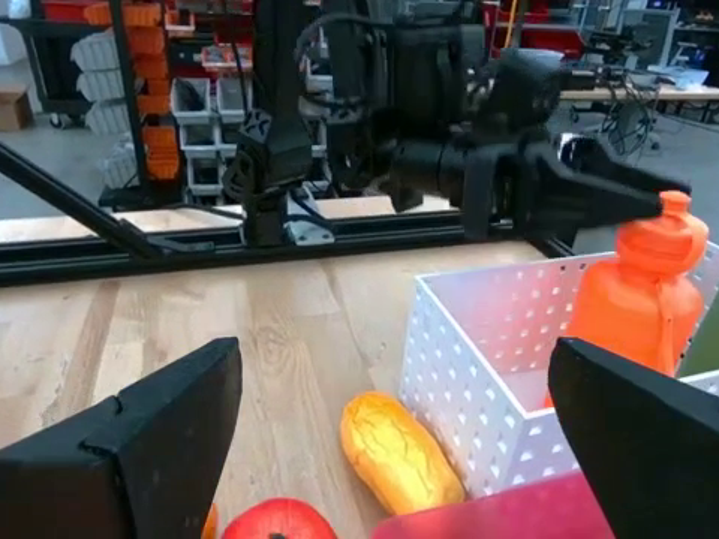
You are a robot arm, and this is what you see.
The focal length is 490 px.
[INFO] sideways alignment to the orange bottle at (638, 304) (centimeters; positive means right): 17.3
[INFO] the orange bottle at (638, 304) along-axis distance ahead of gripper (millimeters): 181
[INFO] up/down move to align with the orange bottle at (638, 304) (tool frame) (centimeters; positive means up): -7.0
